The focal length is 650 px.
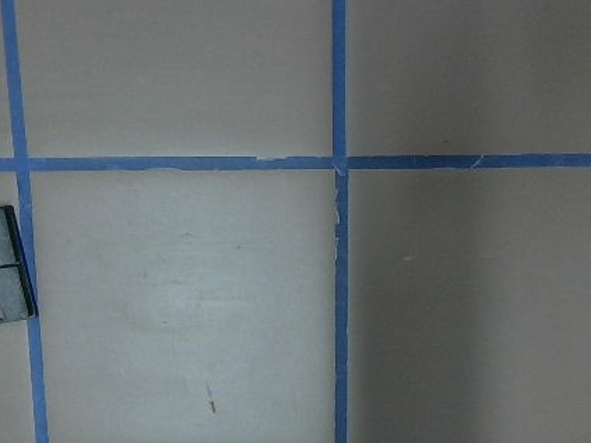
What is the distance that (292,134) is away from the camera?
484 mm

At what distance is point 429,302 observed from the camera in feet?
1.636

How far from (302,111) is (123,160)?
0.454 feet

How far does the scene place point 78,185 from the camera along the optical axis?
0.493 metres

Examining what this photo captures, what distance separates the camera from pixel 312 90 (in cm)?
47.9

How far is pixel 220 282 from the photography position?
50.0 centimetres

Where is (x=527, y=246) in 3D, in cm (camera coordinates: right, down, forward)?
(17.9, 1.9, 49.1)

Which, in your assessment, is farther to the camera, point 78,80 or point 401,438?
point 401,438

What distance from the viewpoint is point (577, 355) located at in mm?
502

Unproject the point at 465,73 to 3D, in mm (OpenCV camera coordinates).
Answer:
(126, -109, 475)

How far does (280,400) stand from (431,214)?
0.189 m

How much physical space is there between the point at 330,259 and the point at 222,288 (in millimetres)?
86

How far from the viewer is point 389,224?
491 millimetres

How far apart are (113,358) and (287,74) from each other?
0.843 ft

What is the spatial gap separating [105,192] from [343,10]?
22.1cm

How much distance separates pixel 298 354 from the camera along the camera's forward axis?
507mm

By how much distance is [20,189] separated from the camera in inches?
19.47

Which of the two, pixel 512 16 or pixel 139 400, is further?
pixel 139 400

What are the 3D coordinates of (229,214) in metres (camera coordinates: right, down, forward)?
(-0.050, -0.005, 0.493)

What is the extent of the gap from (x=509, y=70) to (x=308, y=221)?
186 millimetres

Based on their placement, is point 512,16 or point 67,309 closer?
point 512,16
